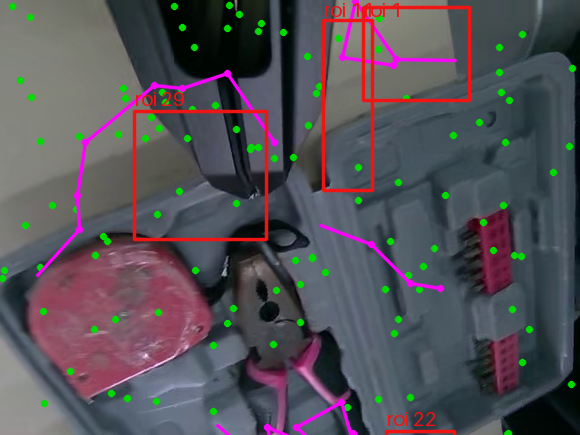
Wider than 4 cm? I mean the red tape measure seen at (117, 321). yes
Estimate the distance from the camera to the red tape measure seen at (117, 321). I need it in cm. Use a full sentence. The red tape measure seen at (117, 321) sits about 12.3 cm away.
